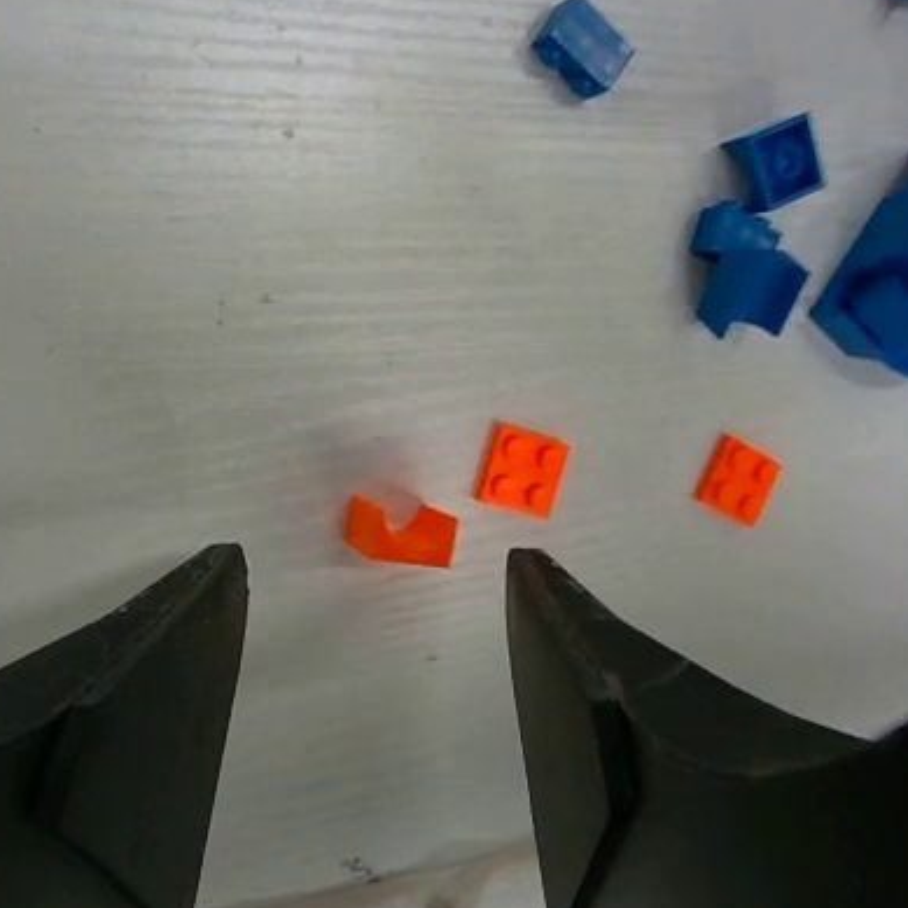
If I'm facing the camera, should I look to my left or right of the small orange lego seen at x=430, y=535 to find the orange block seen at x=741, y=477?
left
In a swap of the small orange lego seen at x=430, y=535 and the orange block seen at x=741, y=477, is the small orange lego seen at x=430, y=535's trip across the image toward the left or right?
right
